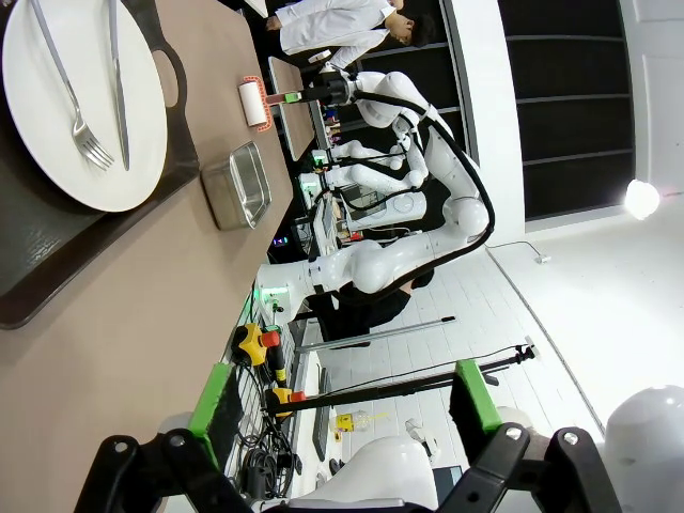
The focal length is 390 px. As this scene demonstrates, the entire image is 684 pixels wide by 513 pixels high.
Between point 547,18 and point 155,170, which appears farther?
point 547,18

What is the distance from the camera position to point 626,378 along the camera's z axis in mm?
2537

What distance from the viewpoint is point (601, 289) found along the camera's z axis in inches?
138.82

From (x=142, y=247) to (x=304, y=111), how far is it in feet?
8.444

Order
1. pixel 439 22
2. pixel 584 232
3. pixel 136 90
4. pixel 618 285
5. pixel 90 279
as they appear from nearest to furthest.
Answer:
pixel 90 279 → pixel 136 90 → pixel 618 285 → pixel 439 22 → pixel 584 232

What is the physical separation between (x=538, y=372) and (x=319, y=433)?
8.160 ft

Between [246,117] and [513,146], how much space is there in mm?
4396

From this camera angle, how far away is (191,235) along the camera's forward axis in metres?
0.497

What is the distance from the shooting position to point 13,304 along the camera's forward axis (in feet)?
0.619

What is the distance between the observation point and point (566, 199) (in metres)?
4.706

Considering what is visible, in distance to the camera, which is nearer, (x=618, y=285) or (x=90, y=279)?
(x=90, y=279)

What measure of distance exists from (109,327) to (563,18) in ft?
18.005

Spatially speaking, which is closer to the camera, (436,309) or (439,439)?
(439,439)

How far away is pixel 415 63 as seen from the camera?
421.6 cm

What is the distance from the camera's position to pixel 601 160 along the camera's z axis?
442.0 cm

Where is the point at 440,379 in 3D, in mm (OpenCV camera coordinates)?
(229, 269, 844)

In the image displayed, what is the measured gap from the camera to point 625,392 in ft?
7.994

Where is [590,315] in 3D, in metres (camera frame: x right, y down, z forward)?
(2.483, 0.530, 3.298)

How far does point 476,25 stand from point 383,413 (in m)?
4.259

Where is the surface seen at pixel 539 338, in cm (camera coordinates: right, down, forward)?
(188.3, 72.0, 332.4)

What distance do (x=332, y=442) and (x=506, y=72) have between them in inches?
173.61

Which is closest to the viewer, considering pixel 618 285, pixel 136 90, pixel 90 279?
pixel 90 279

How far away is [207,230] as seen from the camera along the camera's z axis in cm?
55.0
